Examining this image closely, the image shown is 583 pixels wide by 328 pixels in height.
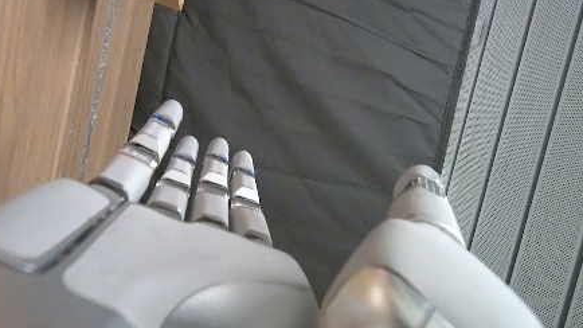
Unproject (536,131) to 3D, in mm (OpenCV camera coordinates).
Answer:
(1031, -136, 1453)

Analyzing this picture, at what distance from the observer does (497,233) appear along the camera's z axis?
1.482 meters

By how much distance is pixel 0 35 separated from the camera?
5.99 inches

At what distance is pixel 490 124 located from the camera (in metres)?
1.628

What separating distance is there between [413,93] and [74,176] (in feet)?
2.639

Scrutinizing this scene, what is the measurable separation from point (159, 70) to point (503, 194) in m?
1.545

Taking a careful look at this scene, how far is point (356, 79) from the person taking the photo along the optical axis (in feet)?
2.561

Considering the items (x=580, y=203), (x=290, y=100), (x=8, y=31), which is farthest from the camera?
(x=580, y=203)

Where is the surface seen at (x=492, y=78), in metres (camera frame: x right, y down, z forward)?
(0.972, -0.395, 1.630)

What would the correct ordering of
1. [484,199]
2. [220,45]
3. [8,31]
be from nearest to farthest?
[8,31] → [220,45] → [484,199]

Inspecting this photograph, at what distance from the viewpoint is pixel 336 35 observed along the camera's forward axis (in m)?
0.746

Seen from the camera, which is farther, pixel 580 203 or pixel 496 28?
pixel 496 28

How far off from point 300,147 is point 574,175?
46.08 inches

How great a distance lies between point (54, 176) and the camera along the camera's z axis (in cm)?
27.0

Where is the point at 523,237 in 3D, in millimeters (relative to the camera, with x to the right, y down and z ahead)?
(927, 272, 1393)

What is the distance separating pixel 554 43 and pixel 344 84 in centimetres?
125.9

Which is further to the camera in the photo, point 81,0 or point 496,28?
point 496,28

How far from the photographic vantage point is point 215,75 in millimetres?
642

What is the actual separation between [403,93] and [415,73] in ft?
0.202

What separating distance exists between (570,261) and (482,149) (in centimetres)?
54.2

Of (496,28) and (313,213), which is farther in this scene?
(496,28)

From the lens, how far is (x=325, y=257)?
2.641ft

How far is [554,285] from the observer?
1.272 m
